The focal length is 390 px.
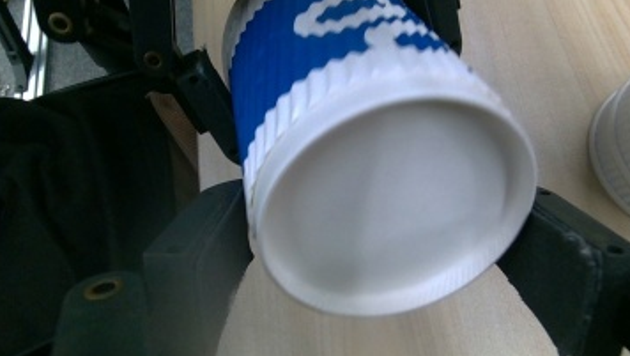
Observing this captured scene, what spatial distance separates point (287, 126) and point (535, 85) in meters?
0.16

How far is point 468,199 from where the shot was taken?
0.08 meters

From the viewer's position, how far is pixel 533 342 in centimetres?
14.7

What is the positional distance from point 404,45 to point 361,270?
0.162 ft

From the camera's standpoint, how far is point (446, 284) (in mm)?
89

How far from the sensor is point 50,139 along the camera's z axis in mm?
264

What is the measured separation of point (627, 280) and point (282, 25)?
0.09 metres

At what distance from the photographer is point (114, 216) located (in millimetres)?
248

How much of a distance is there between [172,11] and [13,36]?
1.10 metres

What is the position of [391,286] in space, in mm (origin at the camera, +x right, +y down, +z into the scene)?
(18, 26, 90)

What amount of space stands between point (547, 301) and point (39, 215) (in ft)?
0.87

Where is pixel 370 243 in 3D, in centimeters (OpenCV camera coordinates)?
(1.2, 1.4, 8.4)

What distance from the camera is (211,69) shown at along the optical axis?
0.378ft

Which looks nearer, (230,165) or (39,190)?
(230,165)

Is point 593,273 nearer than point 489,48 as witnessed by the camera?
Yes

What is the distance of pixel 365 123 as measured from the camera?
0.07 meters

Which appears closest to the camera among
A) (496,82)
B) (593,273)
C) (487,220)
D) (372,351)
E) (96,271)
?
(593,273)

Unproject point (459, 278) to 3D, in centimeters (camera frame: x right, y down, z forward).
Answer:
(3.4, 2.4, 8.9)

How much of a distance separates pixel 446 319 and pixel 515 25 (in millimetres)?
149

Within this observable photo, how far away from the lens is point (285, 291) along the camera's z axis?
82mm

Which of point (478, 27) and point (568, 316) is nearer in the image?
point (568, 316)

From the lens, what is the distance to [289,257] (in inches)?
3.18

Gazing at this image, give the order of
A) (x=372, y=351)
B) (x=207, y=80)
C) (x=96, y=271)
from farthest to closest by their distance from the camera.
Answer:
(x=96, y=271) → (x=372, y=351) → (x=207, y=80)
